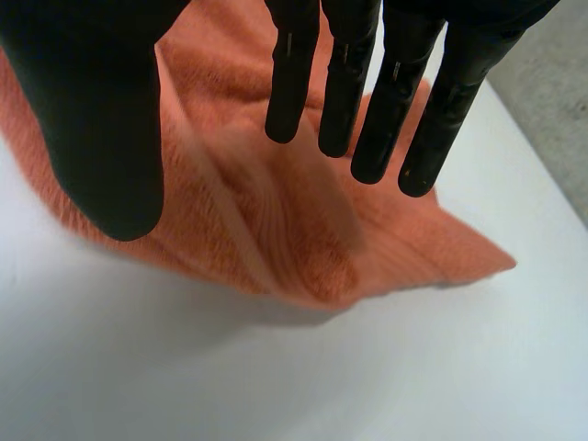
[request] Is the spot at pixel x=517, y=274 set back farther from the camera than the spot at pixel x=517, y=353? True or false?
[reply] True.
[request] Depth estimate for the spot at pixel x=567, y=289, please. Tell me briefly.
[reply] 41.7 cm or so.
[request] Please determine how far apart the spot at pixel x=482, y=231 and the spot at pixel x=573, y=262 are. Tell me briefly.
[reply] Around 16.3 cm, point to point.
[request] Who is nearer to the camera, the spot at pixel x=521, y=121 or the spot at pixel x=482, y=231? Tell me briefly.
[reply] The closer one is the spot at pixel x=482, y=231.
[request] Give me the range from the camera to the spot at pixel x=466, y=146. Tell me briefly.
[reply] I'd say 45.3 cm.
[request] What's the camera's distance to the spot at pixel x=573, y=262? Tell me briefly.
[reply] About 45.7 cm from the camera.
